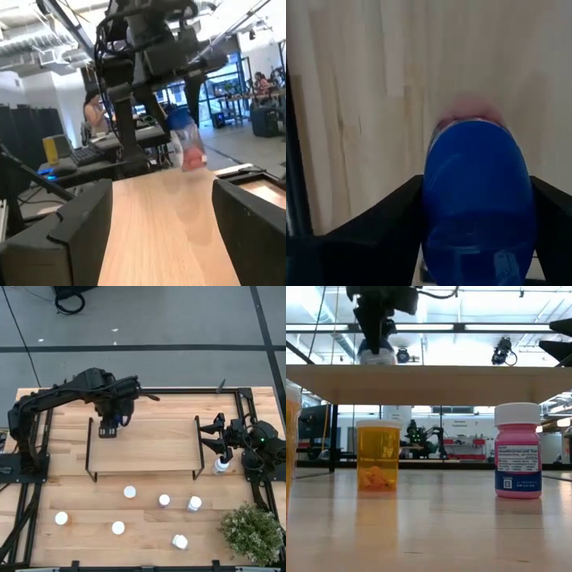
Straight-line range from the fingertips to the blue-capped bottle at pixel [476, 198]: 0.029 meters.
